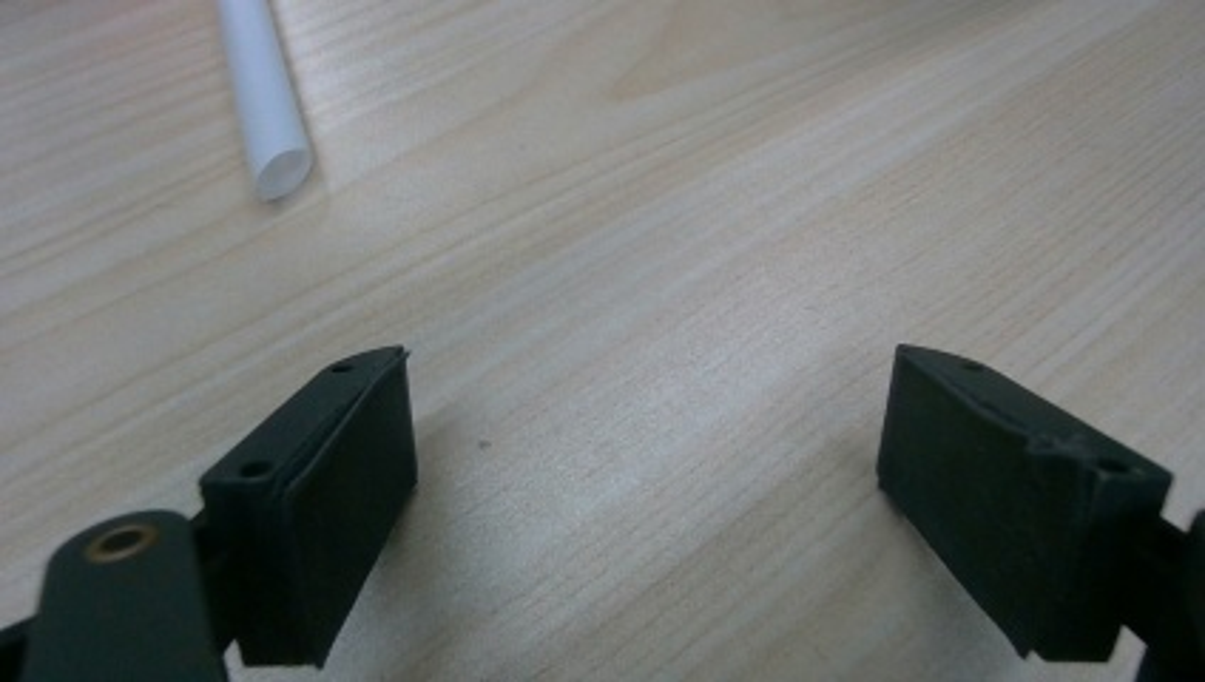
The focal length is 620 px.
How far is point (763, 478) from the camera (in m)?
0.102
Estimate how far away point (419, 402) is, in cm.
10.8
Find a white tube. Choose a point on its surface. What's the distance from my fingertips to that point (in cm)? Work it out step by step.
Where the fingertips would meet: pixel (658, 376), depth ≈ 11.2 cm
White tube: pixel (274, 140), depth ≈ 13.1 cm
Ahead = object depth - fingertip depth = 13.1 - 11.2 = 1.9 cm
Right of the fingertips ≈ -8.0 cm
Down from the fingertips ≈ -4.9 cm
Straight-line distance = √(ahead² + right² + down²) = √(1.9² + (-8.0)² + (-4.9)²) = 9.6 cm
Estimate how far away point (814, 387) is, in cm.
11.0
